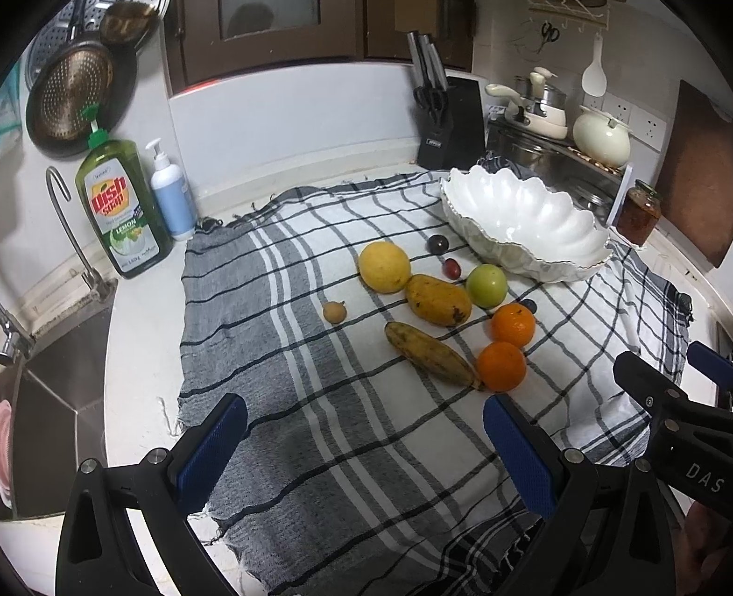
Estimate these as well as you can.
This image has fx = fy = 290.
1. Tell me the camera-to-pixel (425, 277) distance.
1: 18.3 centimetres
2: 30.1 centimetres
2
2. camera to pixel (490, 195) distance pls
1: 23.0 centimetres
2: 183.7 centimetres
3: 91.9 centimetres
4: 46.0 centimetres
4
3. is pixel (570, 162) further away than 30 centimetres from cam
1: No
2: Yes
2
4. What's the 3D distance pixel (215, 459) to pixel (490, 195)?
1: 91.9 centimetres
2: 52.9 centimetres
2
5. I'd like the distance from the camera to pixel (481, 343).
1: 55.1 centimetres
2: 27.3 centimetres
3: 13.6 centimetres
2
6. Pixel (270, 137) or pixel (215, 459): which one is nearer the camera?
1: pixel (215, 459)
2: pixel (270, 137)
1
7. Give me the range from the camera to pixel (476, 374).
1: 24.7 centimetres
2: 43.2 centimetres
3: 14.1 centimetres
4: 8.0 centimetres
1
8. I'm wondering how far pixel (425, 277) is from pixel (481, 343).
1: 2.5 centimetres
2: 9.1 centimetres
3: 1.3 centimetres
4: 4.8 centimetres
2
